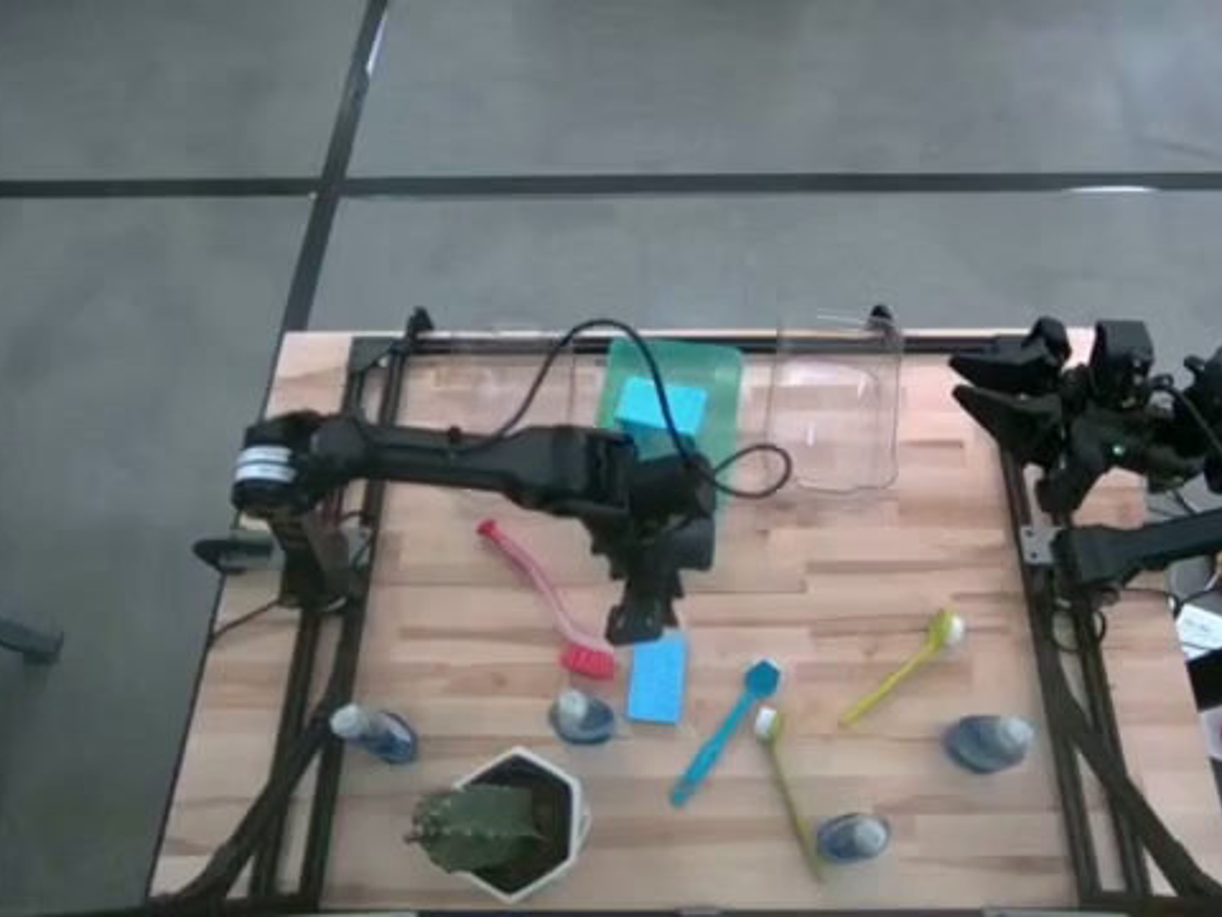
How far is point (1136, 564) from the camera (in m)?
0.878
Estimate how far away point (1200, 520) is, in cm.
85.2
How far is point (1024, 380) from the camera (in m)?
0.661
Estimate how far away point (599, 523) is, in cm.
75.0
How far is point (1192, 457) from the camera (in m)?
0.619
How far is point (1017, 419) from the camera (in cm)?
61.6
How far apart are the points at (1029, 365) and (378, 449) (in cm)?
53.0
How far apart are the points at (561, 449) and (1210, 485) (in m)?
0.535
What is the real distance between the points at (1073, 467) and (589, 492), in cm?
37.3
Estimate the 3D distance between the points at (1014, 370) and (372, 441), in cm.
52.3
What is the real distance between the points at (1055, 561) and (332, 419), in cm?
78.0
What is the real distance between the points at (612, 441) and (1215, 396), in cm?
46.7
